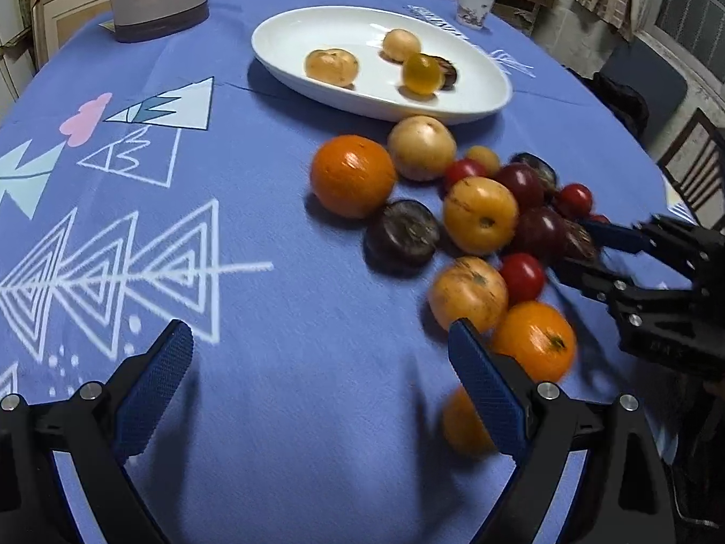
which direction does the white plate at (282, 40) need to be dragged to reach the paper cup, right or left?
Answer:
Right
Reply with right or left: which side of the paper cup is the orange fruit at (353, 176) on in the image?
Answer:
Left
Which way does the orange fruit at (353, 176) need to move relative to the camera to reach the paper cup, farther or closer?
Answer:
Farther
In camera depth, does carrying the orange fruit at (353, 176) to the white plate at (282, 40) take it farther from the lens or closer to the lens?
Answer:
Farther
